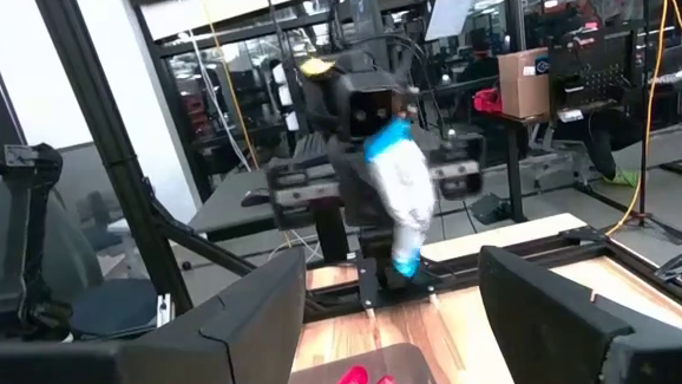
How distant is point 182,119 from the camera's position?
359.3 centimetres

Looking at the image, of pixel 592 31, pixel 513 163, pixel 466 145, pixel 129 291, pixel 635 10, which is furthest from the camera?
pixel 635 10

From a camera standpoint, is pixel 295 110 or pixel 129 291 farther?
pixel 295 110

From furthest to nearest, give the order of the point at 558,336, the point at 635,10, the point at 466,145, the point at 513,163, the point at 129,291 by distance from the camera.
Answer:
the point at 635,10 → the point at 513,163 → the point at 129,291 → the point at 466,145 → the point at 558,336

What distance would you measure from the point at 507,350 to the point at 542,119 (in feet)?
7.83

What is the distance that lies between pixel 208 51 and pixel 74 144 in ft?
4.26

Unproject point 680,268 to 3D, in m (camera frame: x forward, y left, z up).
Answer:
(0.513, -0.484, -0.110)

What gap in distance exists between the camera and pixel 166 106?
11.447 ft

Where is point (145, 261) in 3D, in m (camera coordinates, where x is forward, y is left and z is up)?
(0.606, 0.302, -0.108)

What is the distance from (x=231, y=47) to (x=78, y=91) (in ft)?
10.21

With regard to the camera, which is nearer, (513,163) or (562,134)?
(513,163)

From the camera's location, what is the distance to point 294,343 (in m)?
0.09

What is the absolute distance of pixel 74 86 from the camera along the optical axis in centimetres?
53.3

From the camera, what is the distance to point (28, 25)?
8.021 feet

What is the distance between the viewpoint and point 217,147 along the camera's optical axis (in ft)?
12.08

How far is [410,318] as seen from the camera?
598 millimetres

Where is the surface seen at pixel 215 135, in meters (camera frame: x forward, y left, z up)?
(3.645, 1.172, 0.530)

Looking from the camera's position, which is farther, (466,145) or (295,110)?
(295,110)

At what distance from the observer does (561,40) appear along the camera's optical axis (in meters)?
2.00

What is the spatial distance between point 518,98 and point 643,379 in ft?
7.90

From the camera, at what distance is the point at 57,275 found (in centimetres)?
172.4

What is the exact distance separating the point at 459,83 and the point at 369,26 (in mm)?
2638

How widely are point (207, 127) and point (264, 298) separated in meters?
3.81
